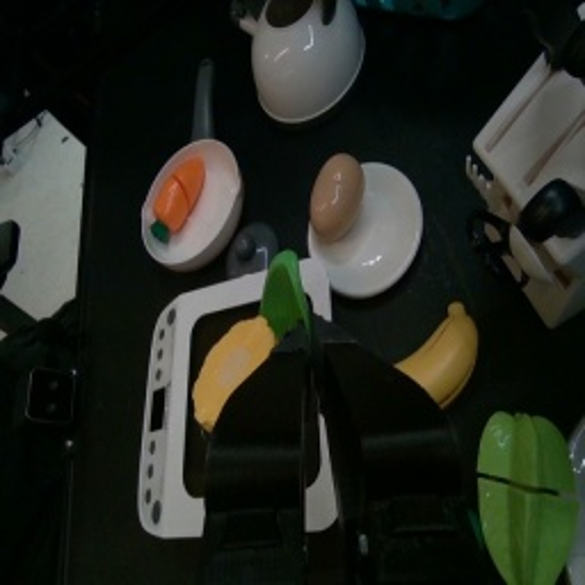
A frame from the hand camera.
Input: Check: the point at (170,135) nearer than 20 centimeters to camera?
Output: No
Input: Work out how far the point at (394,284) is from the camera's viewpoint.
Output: Approximately 29.8 centimeters
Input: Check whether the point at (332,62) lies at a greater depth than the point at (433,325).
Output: Yes
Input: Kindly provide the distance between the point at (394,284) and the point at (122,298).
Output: Approximately 29.7 centimeters
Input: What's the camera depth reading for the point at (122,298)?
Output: Approximately 40.4 centimeters
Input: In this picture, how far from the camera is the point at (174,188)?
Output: Approximately 38.3 centimeters
